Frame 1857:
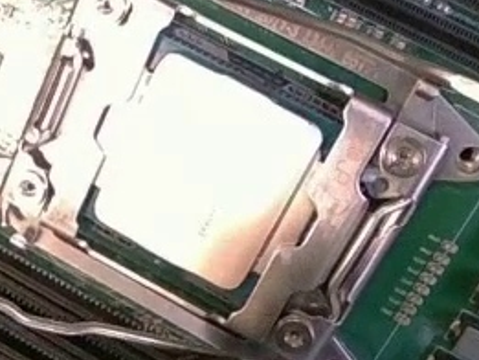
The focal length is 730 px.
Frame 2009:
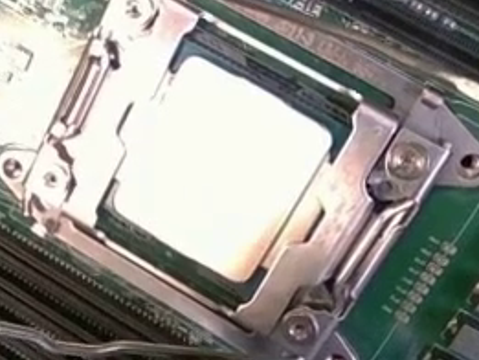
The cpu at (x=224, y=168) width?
Roughly 0.038 m.
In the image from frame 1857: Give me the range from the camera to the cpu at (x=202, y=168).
Roughly 0.155 m.
